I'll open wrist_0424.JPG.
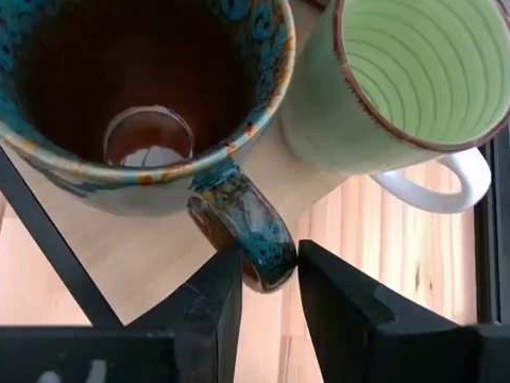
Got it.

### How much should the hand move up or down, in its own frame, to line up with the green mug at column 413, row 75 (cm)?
5.0 cm up

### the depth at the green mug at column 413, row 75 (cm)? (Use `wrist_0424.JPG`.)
~18.4 cm

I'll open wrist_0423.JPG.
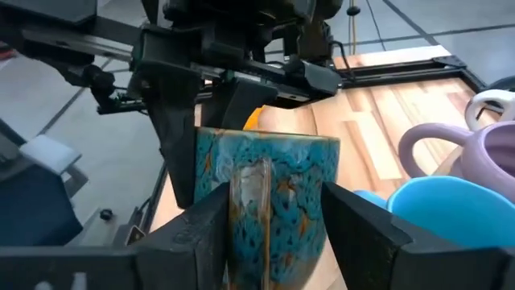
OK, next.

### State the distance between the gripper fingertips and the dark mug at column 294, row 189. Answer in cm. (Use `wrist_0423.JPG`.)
~0.8 cm

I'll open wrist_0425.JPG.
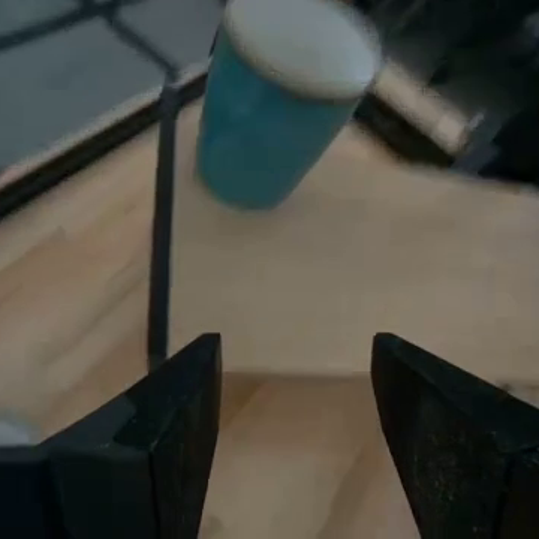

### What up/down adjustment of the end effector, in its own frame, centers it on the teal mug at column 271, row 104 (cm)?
5.2 cm up

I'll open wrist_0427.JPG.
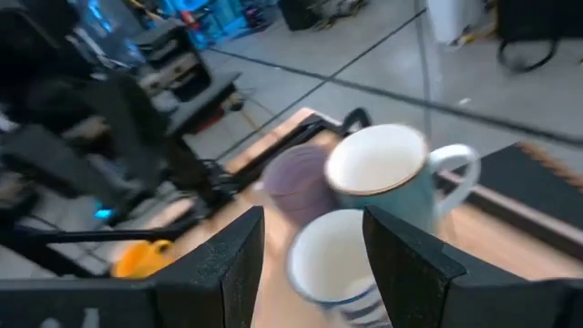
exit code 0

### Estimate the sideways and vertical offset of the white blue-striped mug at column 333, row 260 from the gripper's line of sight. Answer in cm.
2.5 cm to the right; 9.8 cm down

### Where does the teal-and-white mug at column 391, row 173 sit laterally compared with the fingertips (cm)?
7.7 cm to the right

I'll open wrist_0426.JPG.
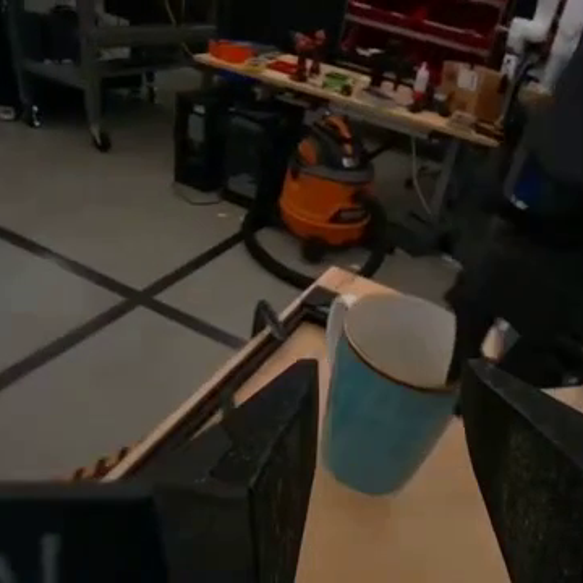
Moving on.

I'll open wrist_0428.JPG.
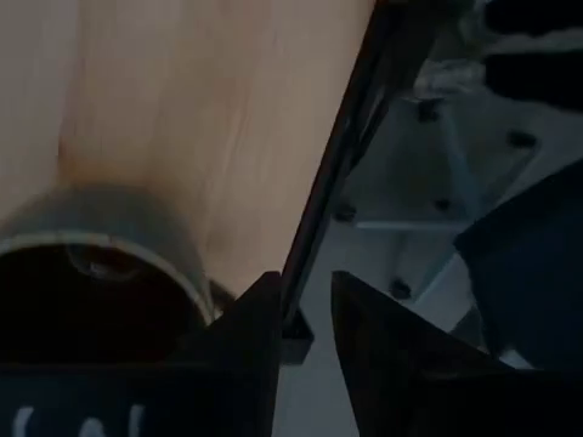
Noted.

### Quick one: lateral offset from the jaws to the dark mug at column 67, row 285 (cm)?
13.0 cm to the left

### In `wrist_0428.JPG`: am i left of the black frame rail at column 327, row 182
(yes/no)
yes

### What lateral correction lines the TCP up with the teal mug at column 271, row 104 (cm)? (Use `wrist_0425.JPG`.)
0.4 cm to the left

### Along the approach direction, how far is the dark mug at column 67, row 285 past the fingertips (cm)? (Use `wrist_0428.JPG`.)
~10.3 cm

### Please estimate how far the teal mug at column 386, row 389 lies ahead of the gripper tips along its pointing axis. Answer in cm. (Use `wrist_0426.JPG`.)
~17.3 cm

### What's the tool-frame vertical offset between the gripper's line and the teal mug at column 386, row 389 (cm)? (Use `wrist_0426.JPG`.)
10.0 cm down

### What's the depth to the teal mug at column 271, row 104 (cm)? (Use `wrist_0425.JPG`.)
~25.7 cm

